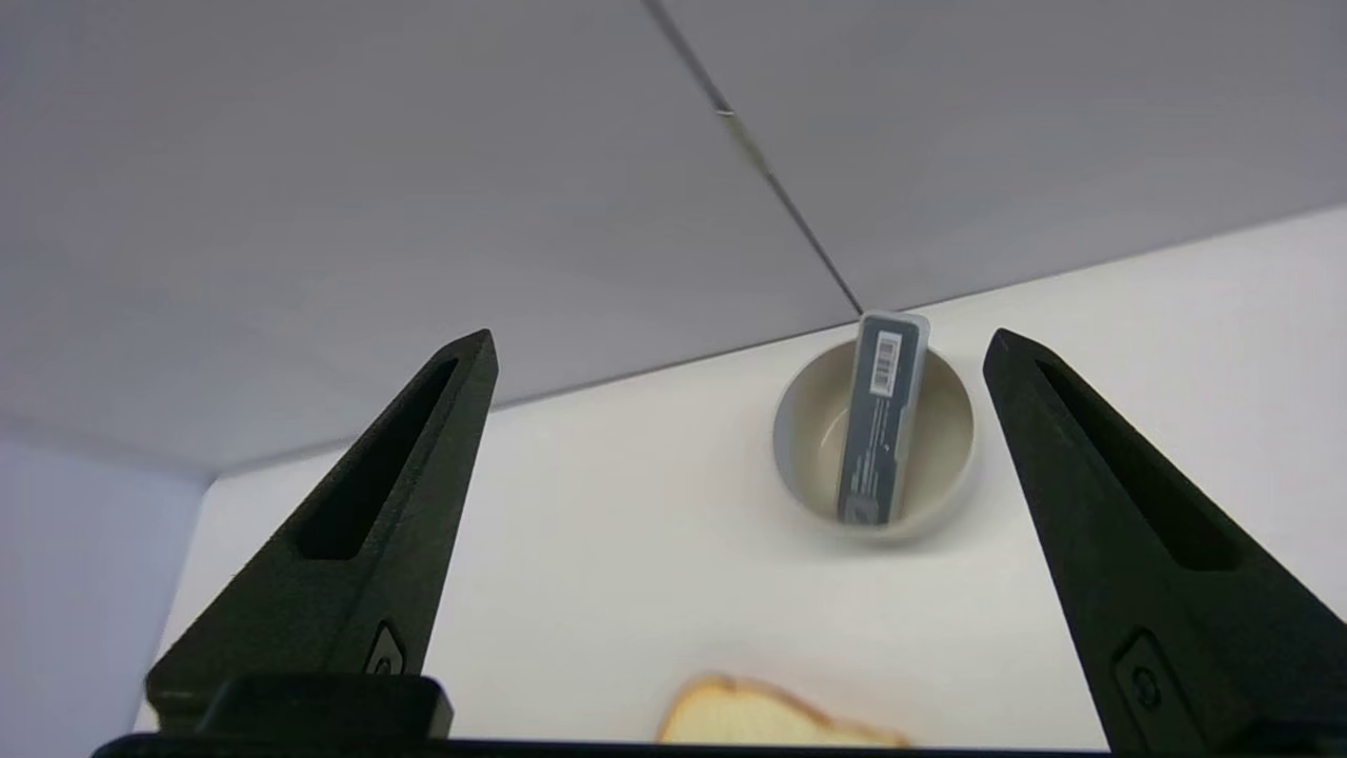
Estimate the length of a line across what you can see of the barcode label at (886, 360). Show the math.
Physical size: about 3.5 cm
Edge pixels: (880, 396), (891, 332)
Apparent size = sqrt((891 - 880)^2 + (396 - 332)^2) = 65 px
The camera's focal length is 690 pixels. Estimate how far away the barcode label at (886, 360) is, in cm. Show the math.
Distance from the camera = focal length * physical size / apparent size = 690 * 3.5 / 65 = 37.2 cm
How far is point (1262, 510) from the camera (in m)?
0.328
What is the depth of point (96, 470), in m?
0.713
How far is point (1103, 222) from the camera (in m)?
0.376
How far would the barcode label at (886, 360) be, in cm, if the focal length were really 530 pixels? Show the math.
Distance from the camera = focal length * physical size / apparent size = 530 * 3.5 / 65 = 28.5 cm
